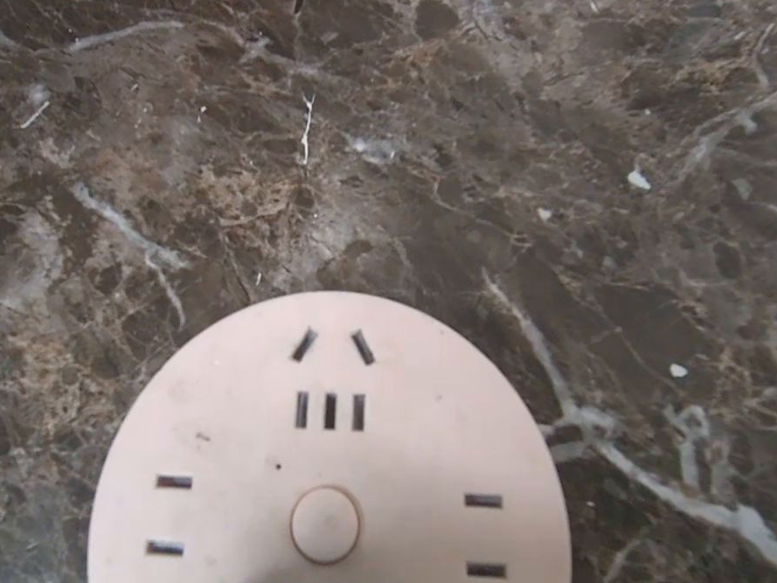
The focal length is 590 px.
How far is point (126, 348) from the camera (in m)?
0.17
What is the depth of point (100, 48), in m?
0.21
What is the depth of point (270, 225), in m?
0.18
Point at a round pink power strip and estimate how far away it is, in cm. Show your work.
Location: (329, 449)
Edge pixels: (99, 483), (563, 499)
Apparent size = √((563 − 99)² + (499 − 483)²) = 464 px
Physical size ≈ 9.9 cm
Distance from the camera = focal length × physical size ÷ apparent size = 590 × 9.9 ÷ 464 = 12.6 cm
